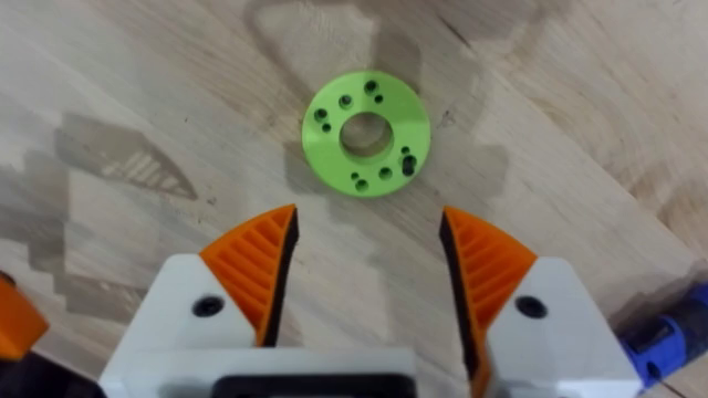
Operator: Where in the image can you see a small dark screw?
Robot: 408,166
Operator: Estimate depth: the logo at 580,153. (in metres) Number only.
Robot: No logo visible.
